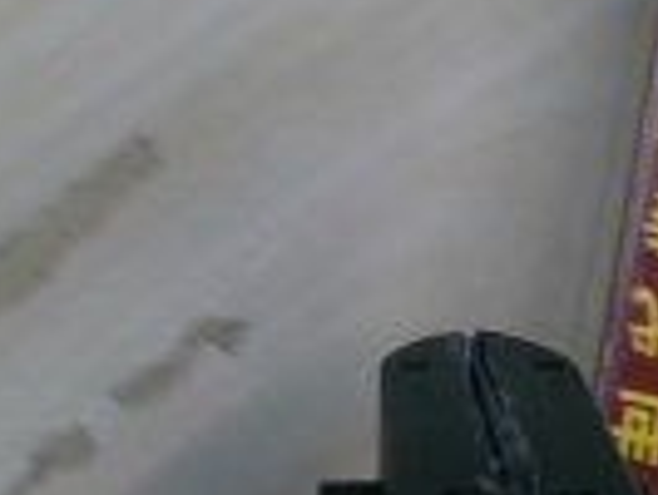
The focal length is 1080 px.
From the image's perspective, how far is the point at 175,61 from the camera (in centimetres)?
14.9

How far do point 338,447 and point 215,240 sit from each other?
3.1cm

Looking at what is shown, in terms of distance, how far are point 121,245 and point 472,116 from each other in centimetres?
4.9

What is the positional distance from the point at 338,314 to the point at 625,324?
3.5 cm

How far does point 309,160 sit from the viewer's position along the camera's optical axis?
0.143 meters

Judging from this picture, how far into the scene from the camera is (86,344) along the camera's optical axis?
5.35 inches

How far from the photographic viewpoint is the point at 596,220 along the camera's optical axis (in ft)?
0.453

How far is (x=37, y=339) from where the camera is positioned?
0.136 metres

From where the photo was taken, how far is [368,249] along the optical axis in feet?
0.454

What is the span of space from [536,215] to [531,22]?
0.093ft

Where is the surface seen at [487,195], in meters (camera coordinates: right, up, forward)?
(0.021, 0.006, 0.140)

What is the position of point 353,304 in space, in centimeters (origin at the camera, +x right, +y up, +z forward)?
(0.3, -0.7, 13.6)

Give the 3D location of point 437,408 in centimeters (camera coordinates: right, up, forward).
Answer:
(0.9, -1.4, 9.1)

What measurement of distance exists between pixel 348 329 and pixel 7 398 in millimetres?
43

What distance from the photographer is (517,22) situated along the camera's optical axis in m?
0.149

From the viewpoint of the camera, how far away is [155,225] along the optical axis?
141mm

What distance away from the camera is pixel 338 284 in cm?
13.7
